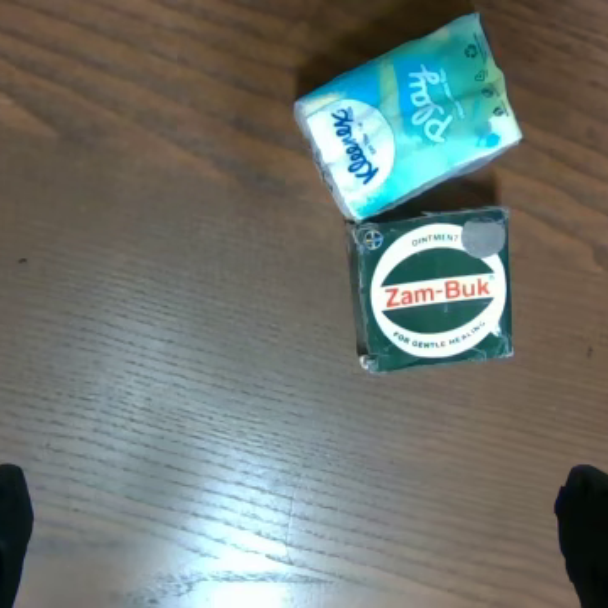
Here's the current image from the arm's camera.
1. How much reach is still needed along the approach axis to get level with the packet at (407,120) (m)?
The remaining forward travel before the fingers are even with the packet at (407,120) is 0.141 m.
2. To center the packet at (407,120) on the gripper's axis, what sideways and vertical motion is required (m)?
To center the packet at (407,120) on the tool axis, the gripper moves 0.044 m to the right and 0.045 m up.
